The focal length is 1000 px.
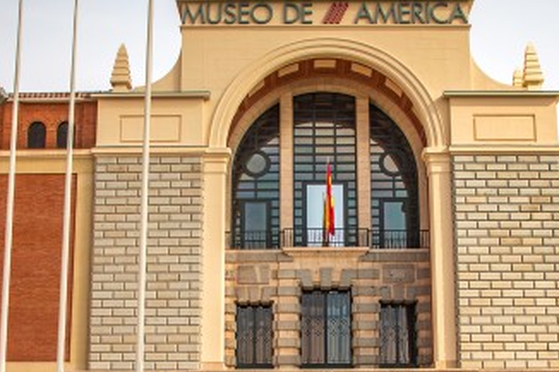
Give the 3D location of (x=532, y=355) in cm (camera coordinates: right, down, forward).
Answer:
(835, 559, 3217)

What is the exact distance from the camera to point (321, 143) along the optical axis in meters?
37.5

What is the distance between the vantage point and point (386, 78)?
119 feet

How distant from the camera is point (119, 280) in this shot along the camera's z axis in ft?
112

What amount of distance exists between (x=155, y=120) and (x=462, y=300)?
12364mm

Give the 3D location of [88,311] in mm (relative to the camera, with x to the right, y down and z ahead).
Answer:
(-6627, 4352, 34705)

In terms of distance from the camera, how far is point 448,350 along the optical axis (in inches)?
1286

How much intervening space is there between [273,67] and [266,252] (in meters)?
6.62

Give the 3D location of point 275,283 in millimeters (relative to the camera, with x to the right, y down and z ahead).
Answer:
(-151, 3452, 35083)

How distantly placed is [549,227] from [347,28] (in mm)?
10171

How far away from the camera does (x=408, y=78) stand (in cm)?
3566

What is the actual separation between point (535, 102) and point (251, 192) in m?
10.8

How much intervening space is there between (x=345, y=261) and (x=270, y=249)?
9.07 ft

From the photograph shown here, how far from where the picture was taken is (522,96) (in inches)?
1382

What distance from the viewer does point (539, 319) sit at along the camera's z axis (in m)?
32.5

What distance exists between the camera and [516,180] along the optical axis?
3399 cm

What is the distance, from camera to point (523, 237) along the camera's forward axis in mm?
33380

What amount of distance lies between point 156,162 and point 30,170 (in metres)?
5.20
